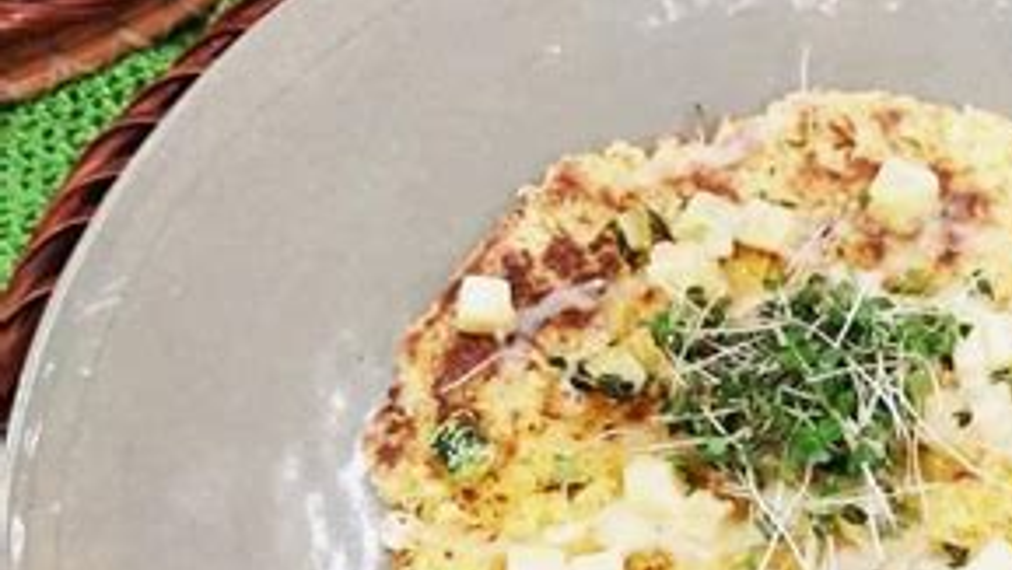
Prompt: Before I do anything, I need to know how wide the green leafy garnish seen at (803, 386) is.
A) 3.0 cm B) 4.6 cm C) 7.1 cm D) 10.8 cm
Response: B) 4.6 cm

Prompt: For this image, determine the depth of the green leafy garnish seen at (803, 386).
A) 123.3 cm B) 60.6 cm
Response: B) 60.6 cm

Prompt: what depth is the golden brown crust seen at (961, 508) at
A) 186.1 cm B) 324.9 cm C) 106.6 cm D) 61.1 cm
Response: D) 61.1 cm

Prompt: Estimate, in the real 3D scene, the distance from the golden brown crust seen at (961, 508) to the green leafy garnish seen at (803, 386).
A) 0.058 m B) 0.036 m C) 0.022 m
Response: B) 0.036 m

